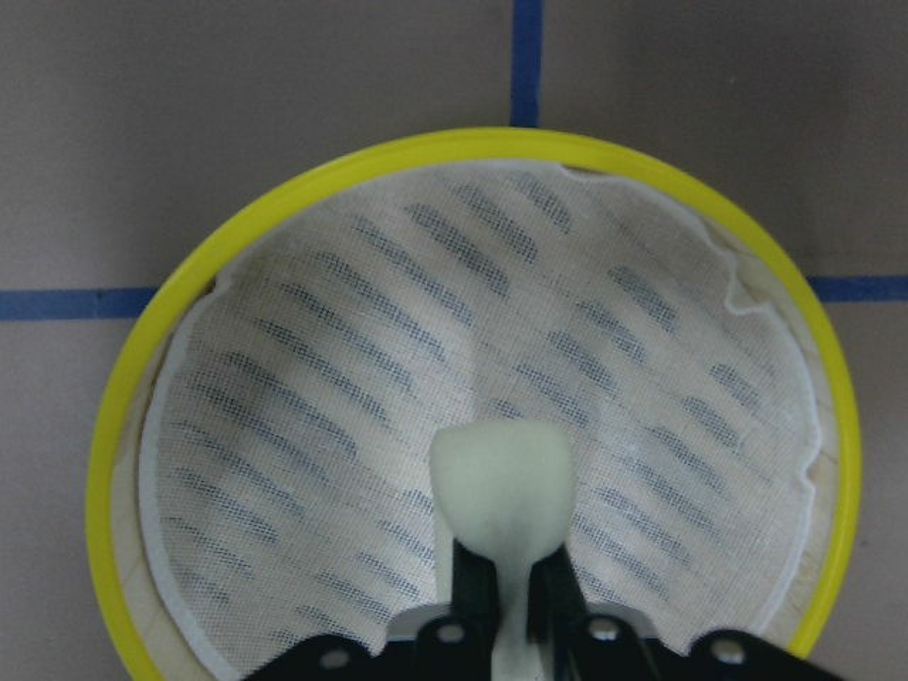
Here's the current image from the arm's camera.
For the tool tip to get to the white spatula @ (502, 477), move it 0.002 metres to the left, 0.029 metres up and 0.011 metres back.
